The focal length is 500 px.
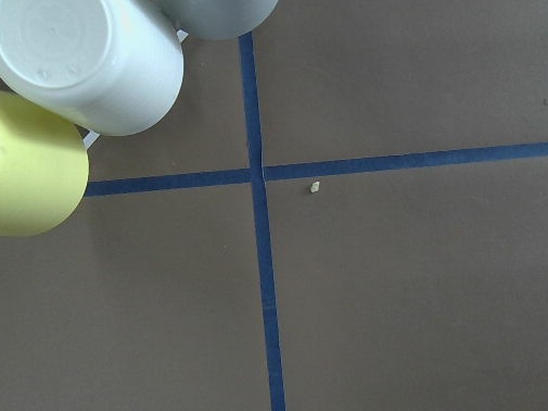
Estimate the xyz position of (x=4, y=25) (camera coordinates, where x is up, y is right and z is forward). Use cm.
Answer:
(6.7, -10.1, 19.0)

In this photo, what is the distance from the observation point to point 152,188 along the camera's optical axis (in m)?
0.346

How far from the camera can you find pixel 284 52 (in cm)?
34.9

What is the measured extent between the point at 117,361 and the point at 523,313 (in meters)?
0.285

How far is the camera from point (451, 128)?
0.352 m

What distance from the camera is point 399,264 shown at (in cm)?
35.0

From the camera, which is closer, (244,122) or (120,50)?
(120,50)

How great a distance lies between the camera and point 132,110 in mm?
231

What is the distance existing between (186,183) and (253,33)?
0.368 ft

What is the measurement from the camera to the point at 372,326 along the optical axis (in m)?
0.349

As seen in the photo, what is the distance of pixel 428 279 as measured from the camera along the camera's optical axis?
1.150 feet

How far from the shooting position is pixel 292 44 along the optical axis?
349 mm

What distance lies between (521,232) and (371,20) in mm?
180

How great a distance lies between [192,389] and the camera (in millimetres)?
346

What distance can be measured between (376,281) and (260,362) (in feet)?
0.321

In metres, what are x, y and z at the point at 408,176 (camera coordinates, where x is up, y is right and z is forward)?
(0.020, 0.093, 0.351)

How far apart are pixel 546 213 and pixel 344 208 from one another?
0.464 ft

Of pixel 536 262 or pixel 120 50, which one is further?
pixel 536 262

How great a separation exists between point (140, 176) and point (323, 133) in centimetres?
12.9

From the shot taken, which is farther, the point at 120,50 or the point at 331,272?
the point at 331,272

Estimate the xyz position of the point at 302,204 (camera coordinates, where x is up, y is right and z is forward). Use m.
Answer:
(0.000, 0.019, 0.349)
